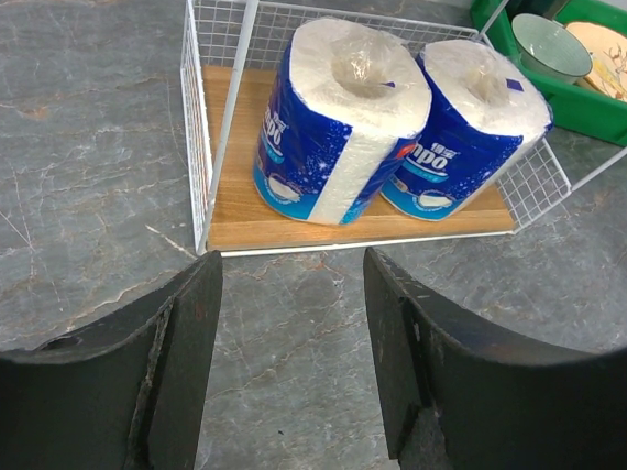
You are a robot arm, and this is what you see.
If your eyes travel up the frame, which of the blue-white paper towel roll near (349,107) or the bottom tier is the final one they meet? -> the blue-white paper towel roll
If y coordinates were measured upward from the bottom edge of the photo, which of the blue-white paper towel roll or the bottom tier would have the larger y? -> the blue-white paper towel roll
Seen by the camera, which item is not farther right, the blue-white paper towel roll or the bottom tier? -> the bottom tier
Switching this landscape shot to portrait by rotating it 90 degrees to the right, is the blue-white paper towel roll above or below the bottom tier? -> below
